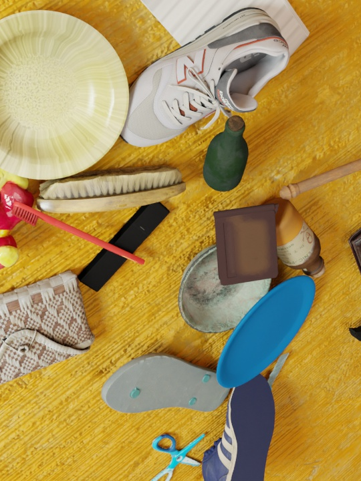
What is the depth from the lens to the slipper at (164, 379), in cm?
96.4
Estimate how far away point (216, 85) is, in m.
0.681
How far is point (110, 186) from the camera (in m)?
0.744
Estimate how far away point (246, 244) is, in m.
0.863
